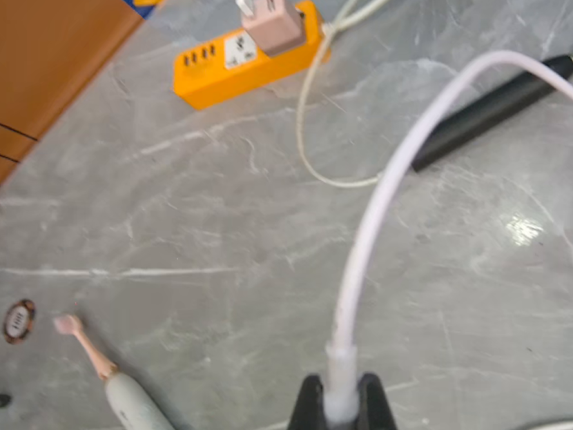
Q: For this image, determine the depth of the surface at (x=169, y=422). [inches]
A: 14.9 in.
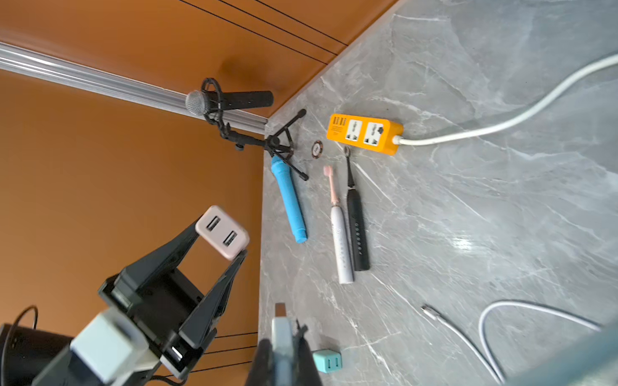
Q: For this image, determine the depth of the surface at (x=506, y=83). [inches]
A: 14.0 in.
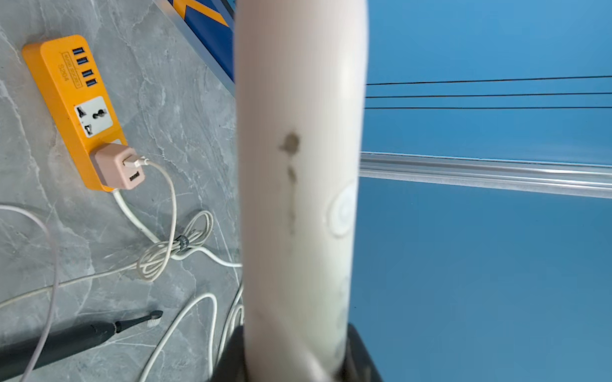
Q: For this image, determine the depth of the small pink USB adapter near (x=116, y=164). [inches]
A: 13.2 in.
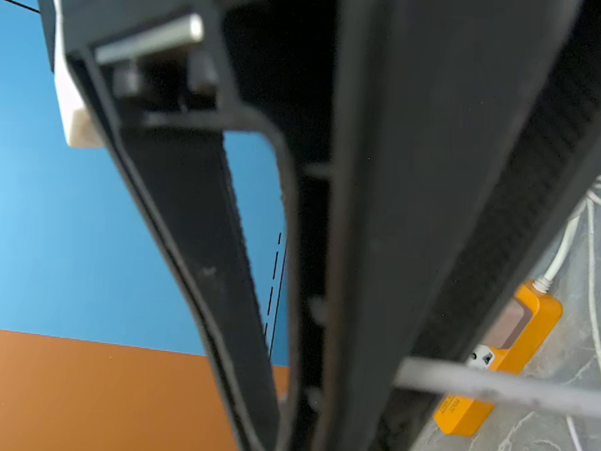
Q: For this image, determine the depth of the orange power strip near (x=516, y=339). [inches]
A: 15.9 in.
